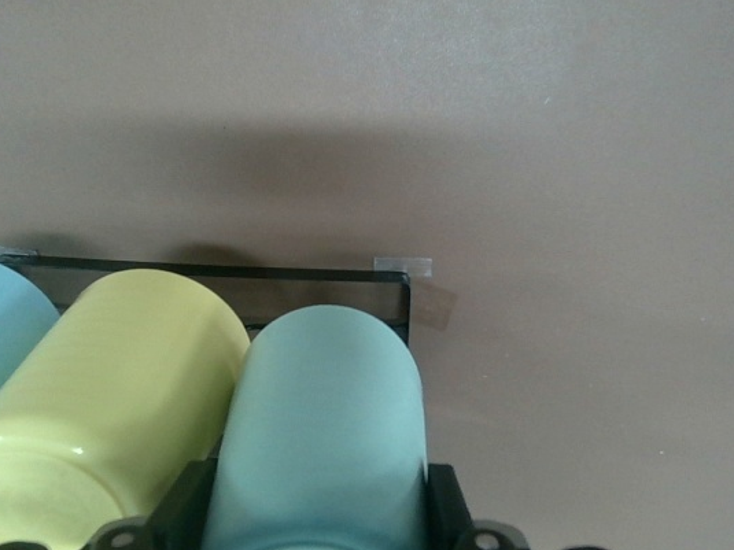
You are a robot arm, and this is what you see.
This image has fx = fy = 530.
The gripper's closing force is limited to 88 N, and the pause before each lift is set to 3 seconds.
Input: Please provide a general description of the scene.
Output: Several smooth, rounded objects in pastel colours lie close together beside a thin black frame. The frame appears to be taped to a plain greyish-brown surface, on which soft shadows fall. Dark gripper parts are visible along the lower edge of the view.
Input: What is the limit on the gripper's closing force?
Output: The gripper's closing force is limited to 88 N.
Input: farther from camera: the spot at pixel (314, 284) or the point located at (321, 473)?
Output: spot at pixel (314, 284)
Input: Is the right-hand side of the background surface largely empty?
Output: Yes, the right-hand side of the background surface is largely empty.
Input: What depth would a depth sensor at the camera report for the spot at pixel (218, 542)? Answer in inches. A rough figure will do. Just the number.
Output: 5
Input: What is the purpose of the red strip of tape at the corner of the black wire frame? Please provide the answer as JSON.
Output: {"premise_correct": false, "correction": "The strip of tape at the corner of the frame is clear, not red.", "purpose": "It appears to hold the frame to the surface."}
